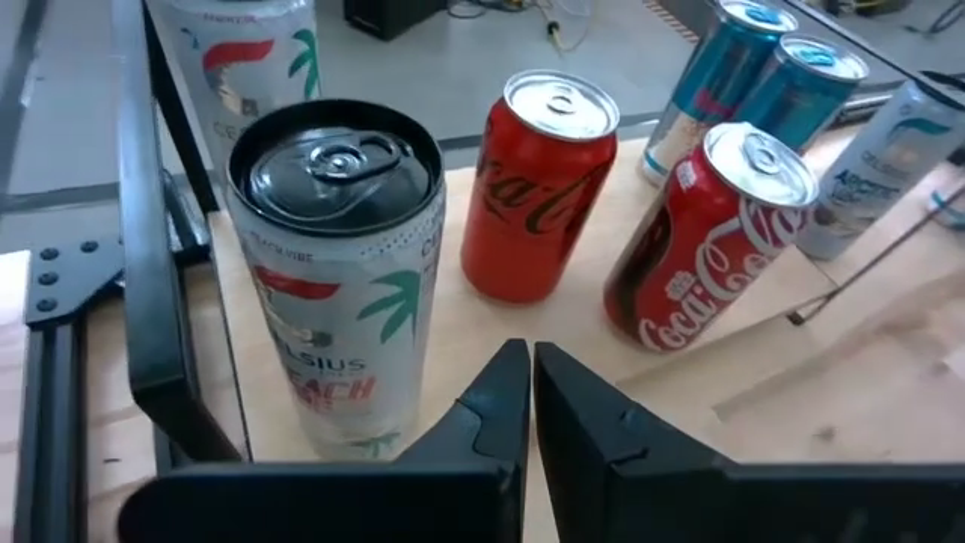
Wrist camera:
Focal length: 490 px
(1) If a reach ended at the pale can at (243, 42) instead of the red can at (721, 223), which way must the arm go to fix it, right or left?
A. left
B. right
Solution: B
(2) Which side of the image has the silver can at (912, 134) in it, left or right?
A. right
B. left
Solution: A
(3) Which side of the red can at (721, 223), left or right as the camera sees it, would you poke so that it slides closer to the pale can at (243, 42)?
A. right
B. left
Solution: A
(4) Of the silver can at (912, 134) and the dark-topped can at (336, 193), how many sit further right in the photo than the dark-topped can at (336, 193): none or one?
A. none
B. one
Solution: B
